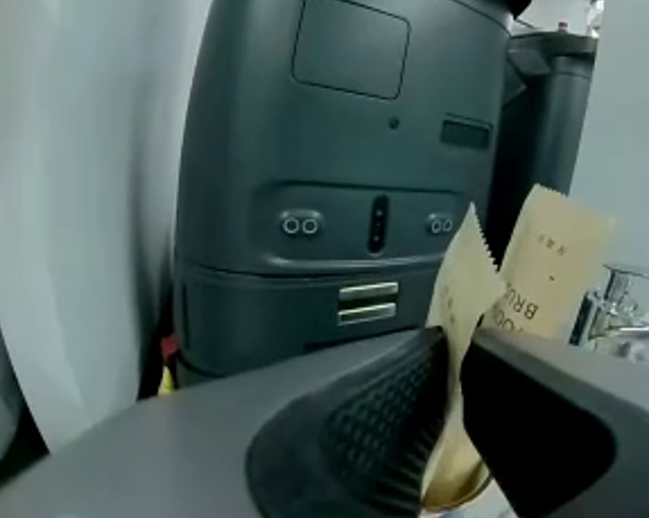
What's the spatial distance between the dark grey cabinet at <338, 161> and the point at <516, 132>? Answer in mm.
Roughly 595 mm.

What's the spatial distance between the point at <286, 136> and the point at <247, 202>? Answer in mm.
Roughly 104 mm.

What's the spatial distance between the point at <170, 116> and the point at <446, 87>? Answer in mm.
Roughly 759 mm.

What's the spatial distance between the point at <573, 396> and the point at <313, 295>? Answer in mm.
Roughly 486 mm.

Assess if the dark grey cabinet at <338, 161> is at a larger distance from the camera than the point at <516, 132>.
No.

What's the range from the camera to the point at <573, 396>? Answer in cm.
Roughly 6.2 cm.

